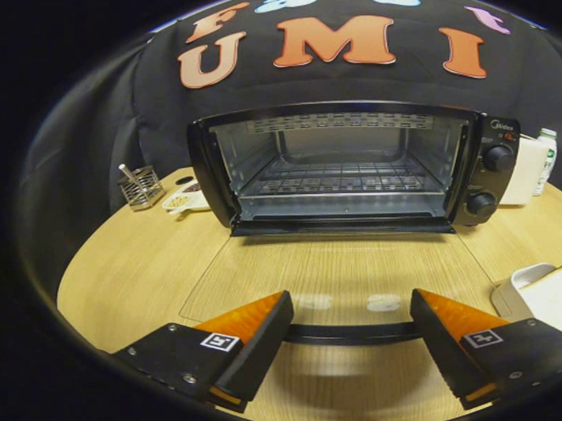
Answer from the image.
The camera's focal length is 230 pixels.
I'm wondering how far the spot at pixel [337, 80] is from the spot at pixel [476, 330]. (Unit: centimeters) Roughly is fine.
79 cm
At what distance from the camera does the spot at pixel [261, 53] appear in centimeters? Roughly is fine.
63 cm
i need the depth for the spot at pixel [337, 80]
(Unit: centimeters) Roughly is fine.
63 cm
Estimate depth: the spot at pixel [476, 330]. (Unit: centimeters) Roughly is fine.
6 cm
